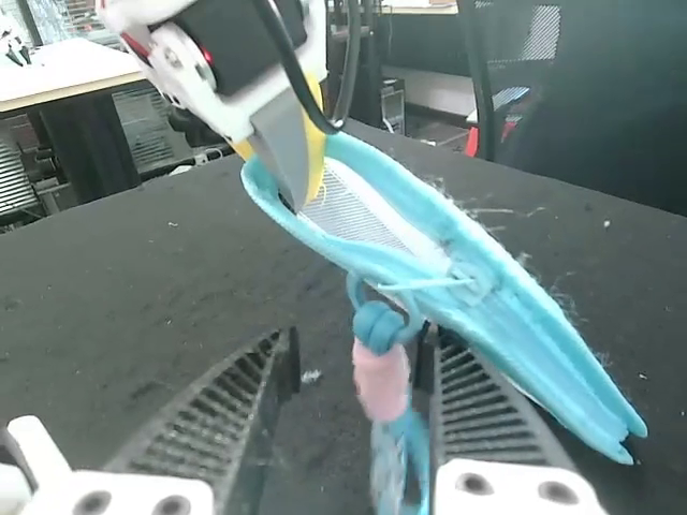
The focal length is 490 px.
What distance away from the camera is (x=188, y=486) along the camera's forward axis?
7.5 cm

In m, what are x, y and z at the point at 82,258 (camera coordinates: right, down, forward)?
(-0.242, 0.006, 0.464)

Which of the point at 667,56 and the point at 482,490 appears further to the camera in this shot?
the point at 667,56

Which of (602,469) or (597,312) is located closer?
(602,469)

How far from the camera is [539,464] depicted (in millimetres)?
81

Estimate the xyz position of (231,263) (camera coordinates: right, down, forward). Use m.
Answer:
(-0.094, 0.011, 0.429)

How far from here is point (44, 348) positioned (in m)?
0.365

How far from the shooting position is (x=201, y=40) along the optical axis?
0.426ft

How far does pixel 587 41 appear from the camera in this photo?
1.922 ft

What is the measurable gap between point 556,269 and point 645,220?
10.6 centimetres

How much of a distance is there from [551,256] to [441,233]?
0.278 m

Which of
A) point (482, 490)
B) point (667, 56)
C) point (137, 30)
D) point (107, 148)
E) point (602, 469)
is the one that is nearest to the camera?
point (482, 490)

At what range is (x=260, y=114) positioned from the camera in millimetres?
148

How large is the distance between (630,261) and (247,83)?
0.342m

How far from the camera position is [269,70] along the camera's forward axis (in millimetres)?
143

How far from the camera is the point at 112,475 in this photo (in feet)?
0.258

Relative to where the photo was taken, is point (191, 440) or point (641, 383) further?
point (641, 383)

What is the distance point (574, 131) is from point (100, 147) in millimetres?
1127

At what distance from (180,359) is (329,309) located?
110mm

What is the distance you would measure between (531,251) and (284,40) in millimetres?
321

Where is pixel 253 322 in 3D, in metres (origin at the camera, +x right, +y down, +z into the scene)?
(-0.062, 0.053, 0.362)

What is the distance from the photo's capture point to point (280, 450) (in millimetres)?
273

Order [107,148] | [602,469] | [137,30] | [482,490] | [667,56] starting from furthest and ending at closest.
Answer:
[107,148] > [667,56] > [602,469] > [137,30] > [482,490]
